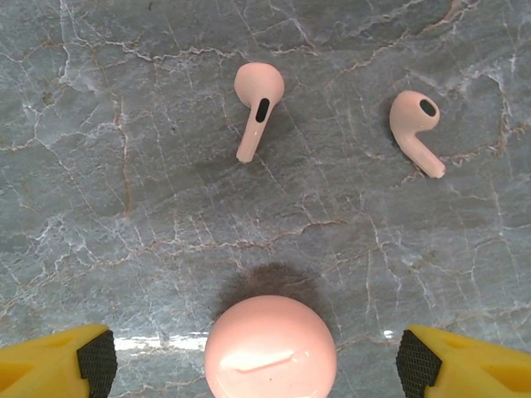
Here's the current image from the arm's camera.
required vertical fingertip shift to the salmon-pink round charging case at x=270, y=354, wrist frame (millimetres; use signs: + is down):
25
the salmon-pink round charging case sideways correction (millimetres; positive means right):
5
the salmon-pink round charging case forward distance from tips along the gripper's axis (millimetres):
17
